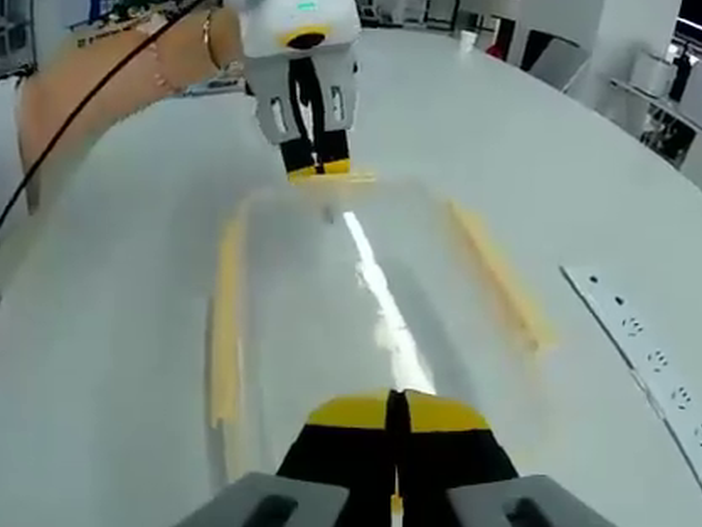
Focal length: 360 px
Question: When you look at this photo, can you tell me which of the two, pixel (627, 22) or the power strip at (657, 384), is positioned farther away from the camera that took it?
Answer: pixel (627, 22)

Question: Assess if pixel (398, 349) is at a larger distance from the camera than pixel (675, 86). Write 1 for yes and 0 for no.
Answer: 0

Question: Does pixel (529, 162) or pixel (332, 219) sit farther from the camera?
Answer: pixel (529, 162)

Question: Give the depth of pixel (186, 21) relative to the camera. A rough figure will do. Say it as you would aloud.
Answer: two hundred twenty-two millimetres

